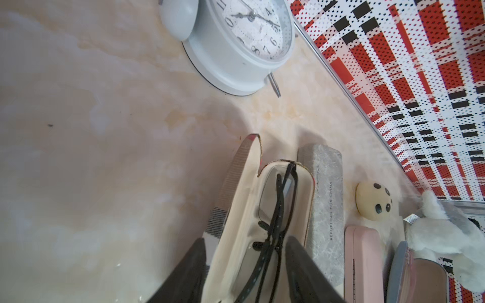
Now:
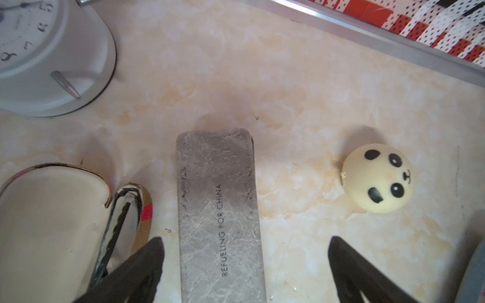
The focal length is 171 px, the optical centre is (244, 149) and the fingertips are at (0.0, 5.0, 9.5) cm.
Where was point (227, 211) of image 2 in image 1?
[333, 199]
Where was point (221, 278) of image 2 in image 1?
[330, 241]
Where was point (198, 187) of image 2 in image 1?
[323, 180]
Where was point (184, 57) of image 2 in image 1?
[299, 89]
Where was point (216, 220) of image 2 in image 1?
[329, 203]
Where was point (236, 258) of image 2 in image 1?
[335, 230]
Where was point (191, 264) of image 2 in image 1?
[318, 229]
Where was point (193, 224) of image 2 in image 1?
[320, 203]
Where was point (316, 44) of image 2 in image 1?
[350, 112]
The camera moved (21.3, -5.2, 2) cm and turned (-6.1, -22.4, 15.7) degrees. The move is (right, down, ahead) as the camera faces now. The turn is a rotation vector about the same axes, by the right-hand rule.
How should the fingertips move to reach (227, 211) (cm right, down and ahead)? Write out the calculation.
Match in image 1: (333, 199)
Lens distortion: small
Without the rotation = (333, 199) rotated by (6.1, 22.4, -15.7) degrees = (456, 149)
Parallax in x = 456 − 227 = 229 px
Pixels from centre = 456 − 244 = 212 px
Depth = (focal length × move right − pixels from centre × move ahead) / parallax = (171 × 21.3 − 212 × 2) / 229 = (3642.3 − 424) / 229 = 3218.3 / 229 = 14.1 cm
Right of the camera ≈ -1.4 cm
Down from the camera ≈ 4.8 cm
From the fingertips = (right, down, depth) − fingertips = (-1.4, 4.8, 14.1) − (0.0, 5.0, 9.5) = (-1.4, -0.2, 4.6) cm
If I closed now, would that point be between the fingertips? no
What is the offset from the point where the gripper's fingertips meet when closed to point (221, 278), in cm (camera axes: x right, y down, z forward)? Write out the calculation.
Match in image 1: (330, 241)
Lens distortion: small
Without the rotation = (330, 241) rotated by (6.1, 22.4, -15.7) degrees = (463, 203)
Parallax in x = 463 − 221 = 242 px
Pixels from centre = 463 − 244 = 219 px
Depth = (focal length × move right − pixels from centre × move ahead) / parallax = (171 × 21.3 − 219 × 2) / 242 = (3642.3 − 438) / 242 = 3204.3 / 242 = 13.2 cm
Right of the camera ≈ -1.8 cm
Down from the camera ≈ 9.3 cm
From the fingertips = (right, down, depth) − fingertips = (-1.8, 9.3, 13.2) − (0.0, 5.0, 9.5) = (-1.8, 4.3, 3.7) cm
If I closed now, would that point be between the fingertips? no
